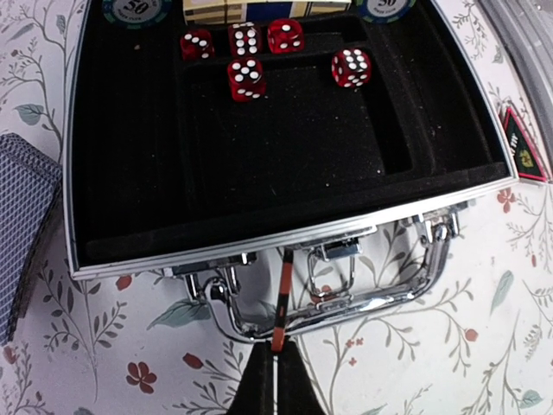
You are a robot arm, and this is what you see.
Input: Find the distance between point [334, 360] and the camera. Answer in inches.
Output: About 4.8 inches from the camera.
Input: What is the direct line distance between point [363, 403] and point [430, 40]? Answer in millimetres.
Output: That's roughly 199 millimetres.
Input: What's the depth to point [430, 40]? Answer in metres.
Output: Somewhere near 0.135 metres.
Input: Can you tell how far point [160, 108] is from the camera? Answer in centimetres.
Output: 12.8 centimetres or so.
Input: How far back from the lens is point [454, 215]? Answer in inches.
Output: 4.3 inches, roughly.
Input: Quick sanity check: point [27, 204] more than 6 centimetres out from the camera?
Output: Yep
